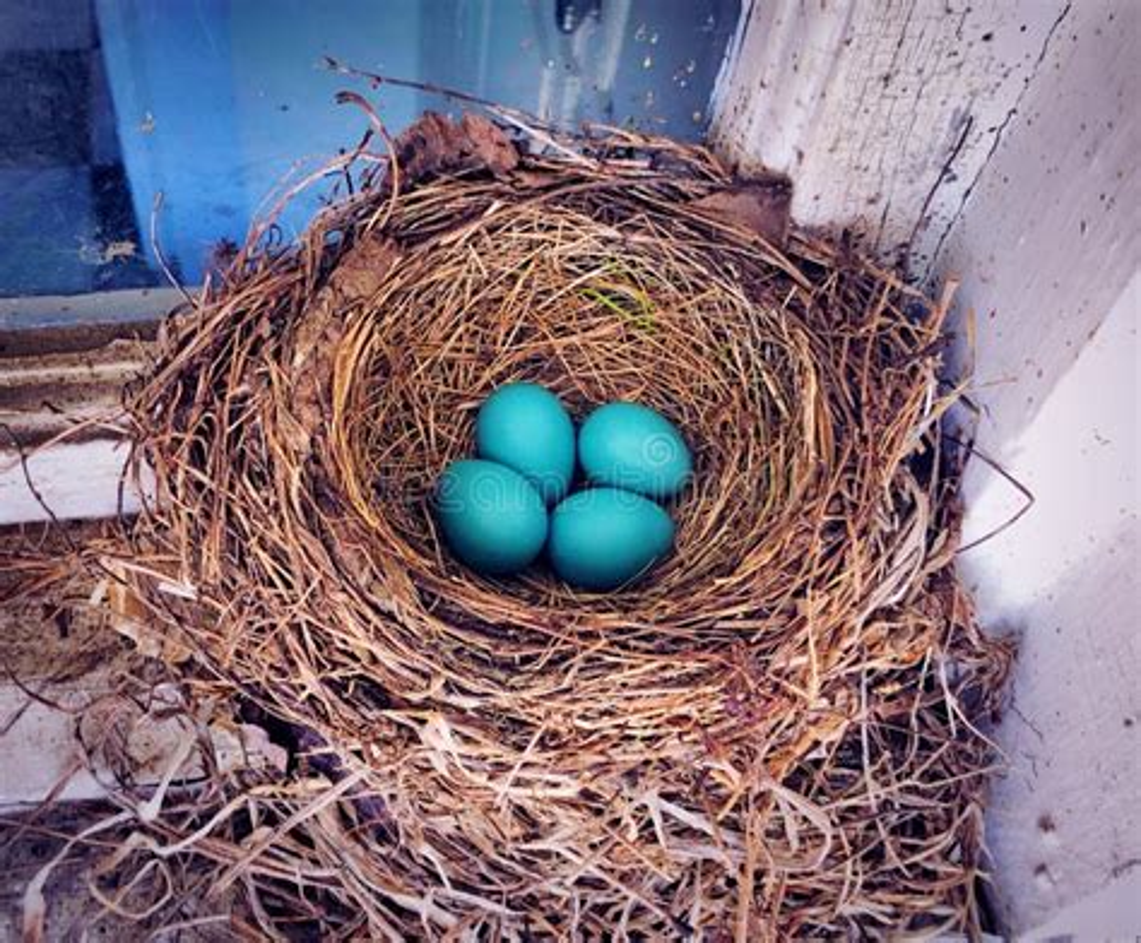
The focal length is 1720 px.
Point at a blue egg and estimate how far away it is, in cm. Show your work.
Position in the image: (528, 436)
Edge pixels: (494, 393), (569, 487)
Size in pixels = sqrt((569 - 494)^2 + (487 - 393)^2) = 120 px
Actual size: about 2.8 cm
Distance from the camera = focal length * actual size / size in pixels = 1720 * 2.8 / 120 = 40.1 cm
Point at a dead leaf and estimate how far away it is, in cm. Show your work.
Position in the image: (752, 208)
Edge pixels: (692, 203), (790, 210)
Size in pixels = sqrt((790 - 692)^2 + (210 - 203)^2) = 98 px
Actual size: about 2.2 cm
Distance from the camera = focal length * actual size / size in pixels = 1720 * 2.2 / 98 = 38.6 cm
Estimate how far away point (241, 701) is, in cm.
35.4
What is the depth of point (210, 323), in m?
0.35
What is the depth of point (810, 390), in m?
0.37
